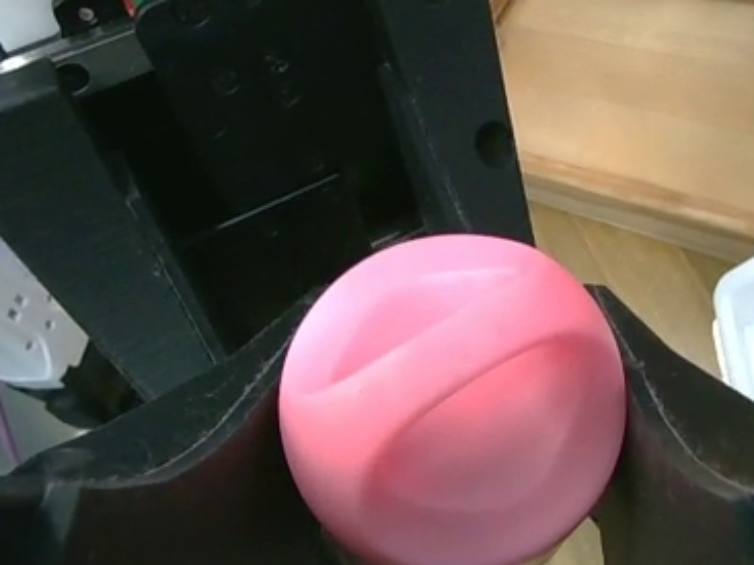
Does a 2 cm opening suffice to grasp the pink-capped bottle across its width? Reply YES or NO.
NO
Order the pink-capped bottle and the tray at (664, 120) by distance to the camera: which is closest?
pink-capped bottle
